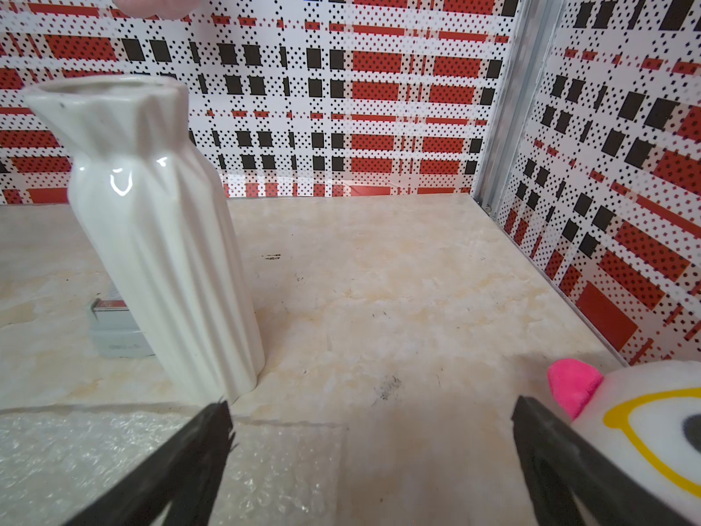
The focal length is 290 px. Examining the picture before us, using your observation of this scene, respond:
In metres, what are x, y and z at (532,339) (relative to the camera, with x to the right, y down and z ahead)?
(0.171, 0.066, 0.267)

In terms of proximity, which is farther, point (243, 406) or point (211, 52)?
point (211, 52)

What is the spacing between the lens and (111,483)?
181 millimetres

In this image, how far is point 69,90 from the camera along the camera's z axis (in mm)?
122

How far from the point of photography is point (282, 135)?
17.71 inches

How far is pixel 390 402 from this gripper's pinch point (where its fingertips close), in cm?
13.5

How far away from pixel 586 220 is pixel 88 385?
20.07 inches

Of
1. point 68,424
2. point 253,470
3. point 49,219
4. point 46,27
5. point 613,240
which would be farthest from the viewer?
point 49,219

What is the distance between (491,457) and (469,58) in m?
0.460

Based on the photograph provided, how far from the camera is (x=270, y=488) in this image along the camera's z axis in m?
0.179

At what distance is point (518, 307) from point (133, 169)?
1.072ft

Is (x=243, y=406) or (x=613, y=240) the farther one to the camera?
(x=613, y=240)

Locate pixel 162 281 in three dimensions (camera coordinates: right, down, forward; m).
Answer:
(-0.091, 0.008, 0.149)

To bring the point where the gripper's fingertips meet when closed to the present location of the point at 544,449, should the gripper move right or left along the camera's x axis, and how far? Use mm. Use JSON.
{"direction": "right", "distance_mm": 49}

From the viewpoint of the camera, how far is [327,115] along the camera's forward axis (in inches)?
17.37

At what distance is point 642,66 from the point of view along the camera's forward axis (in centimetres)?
26.7

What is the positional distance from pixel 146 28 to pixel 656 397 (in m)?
0.570

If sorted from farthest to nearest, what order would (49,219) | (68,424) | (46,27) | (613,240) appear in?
(49,219), (46,27), (613,240), (68,424)

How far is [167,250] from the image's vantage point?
5.59 inches

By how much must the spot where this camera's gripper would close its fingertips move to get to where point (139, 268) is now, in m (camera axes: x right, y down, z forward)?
(-0.104, -0.047, 0.048)

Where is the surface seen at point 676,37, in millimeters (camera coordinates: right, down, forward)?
(286, -184, 239)

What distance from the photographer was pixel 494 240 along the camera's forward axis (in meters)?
0.401

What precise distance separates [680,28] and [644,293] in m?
0.225

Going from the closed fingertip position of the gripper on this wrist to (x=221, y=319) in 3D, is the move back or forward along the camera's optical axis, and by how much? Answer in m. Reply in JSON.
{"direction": "forward", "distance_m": 0.081}

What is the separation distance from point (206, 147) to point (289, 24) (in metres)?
0.196

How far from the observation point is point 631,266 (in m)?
0.295

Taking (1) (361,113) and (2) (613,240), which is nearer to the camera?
(2) (613,240)
